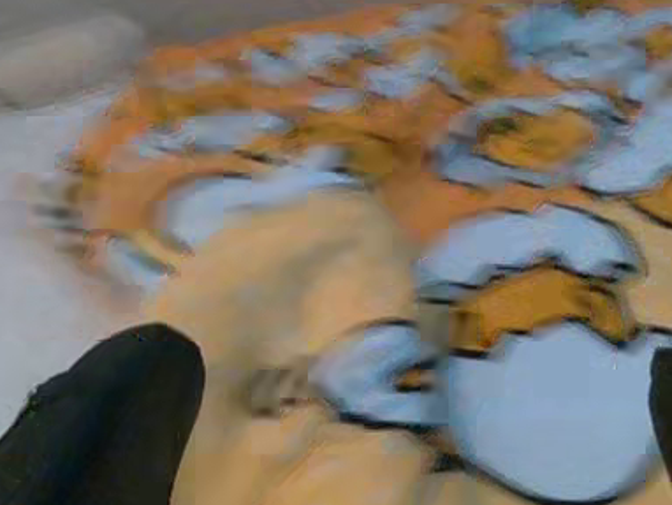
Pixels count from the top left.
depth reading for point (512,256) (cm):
44.1
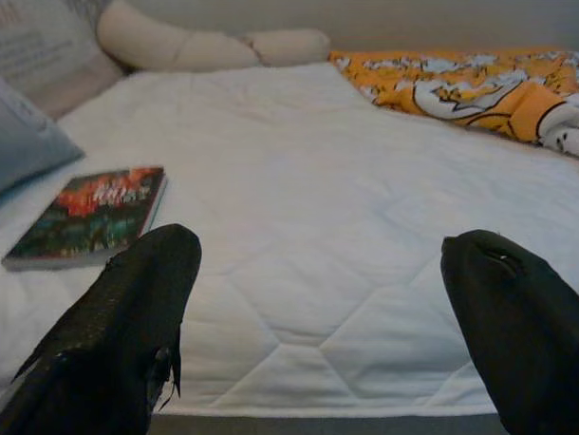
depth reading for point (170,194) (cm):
55.4
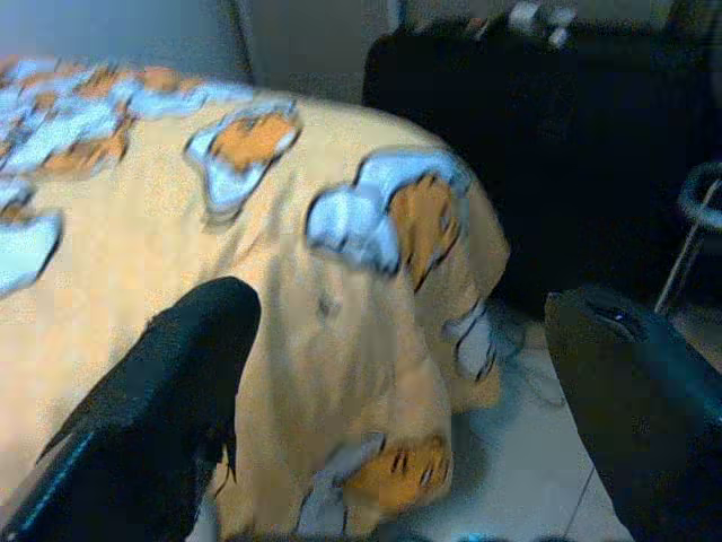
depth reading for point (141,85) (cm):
77.4
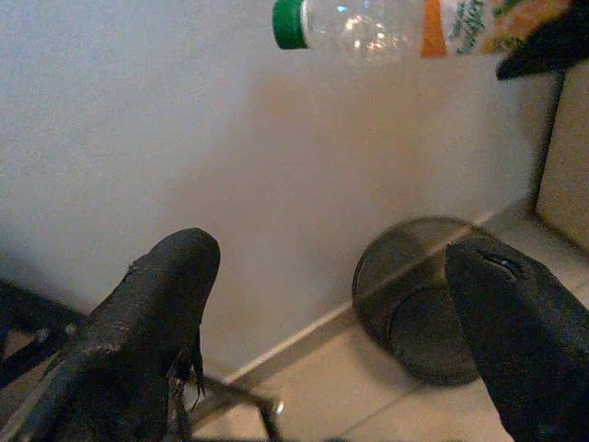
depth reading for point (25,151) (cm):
32.4
